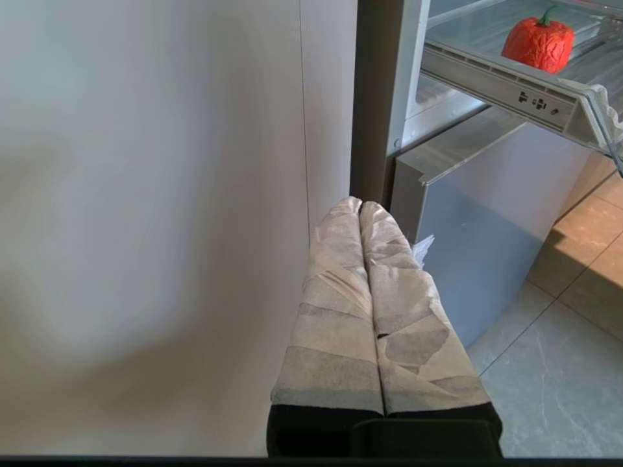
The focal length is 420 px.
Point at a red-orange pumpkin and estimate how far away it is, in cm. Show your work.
Position in the image: (542, 37)
Edge pixels: (514, 26), (572, 46)
Apparent span = sqrt((572 - 514)**2 + (46 - 26)**2) = 61 px
True span ~ 7.1 cm
Distance = focal length * true span / apparent span = 420 * 7.1 / 61 = 48.9 cm
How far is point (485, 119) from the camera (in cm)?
56.7
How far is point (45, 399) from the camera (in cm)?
37.4
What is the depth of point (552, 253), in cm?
141.3
